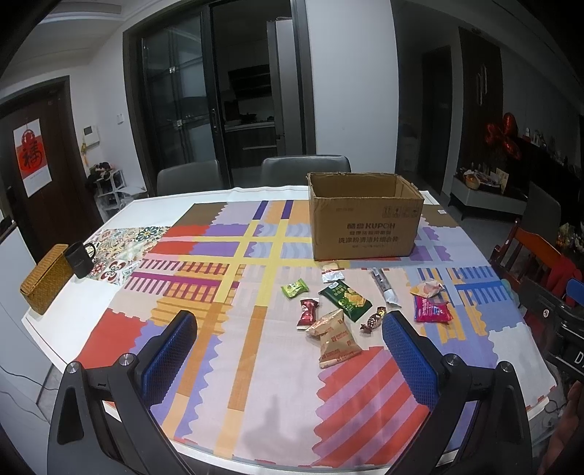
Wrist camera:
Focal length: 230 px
- Could you check which is nearer to the camera, the point at (334,383) or the point at (450,225)?
- The point at (334,383).
- Estimate how far from the lens the point at (369,63) is.
- Around 40.8 inches.
- What's the distance from my viewpoint to the point at (216,322)?
- Around 14.8 inches.
